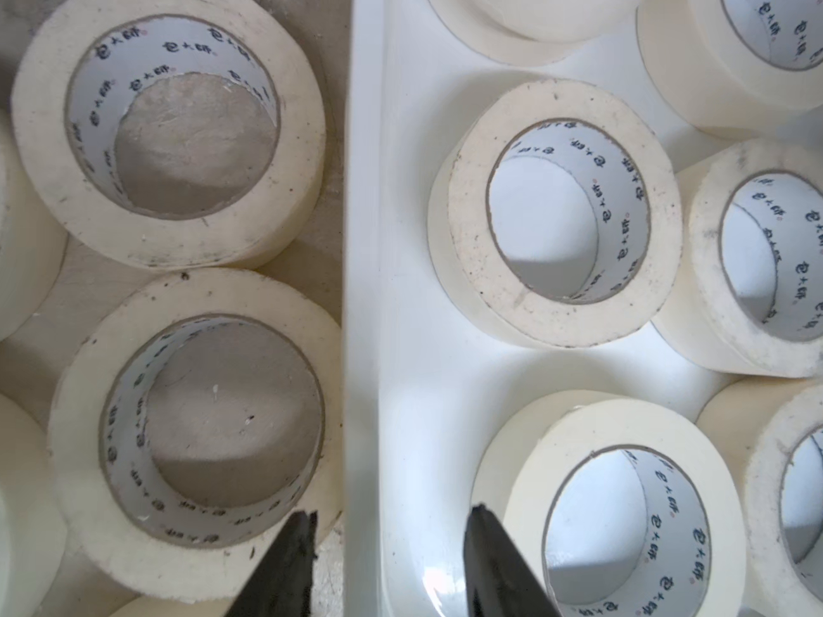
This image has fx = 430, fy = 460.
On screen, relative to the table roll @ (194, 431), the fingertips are lower.
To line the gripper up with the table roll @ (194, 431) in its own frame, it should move 9.1cm to the left and 4.9cm down.
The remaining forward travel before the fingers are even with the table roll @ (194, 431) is 8.3cm.
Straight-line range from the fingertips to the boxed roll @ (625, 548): 18.1cm.
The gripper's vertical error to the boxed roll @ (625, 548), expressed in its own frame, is 11.7cm down.
